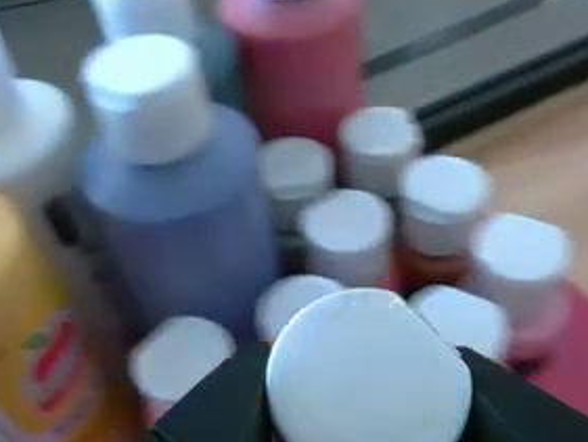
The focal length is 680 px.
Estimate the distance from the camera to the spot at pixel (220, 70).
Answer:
8.6 inches.
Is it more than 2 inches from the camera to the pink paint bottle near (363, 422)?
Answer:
Yes.
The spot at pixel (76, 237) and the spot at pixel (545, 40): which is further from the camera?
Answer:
The spot at pixel (545, 40).
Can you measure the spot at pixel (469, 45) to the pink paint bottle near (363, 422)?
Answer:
77.3 inches.
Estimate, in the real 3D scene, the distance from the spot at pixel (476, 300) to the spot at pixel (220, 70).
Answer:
4.2 inches.
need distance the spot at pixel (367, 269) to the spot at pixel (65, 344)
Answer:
3.7 inches.
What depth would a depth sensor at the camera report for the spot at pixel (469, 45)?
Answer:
75.4 inches.
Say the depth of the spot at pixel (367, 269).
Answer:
8.3 inches.
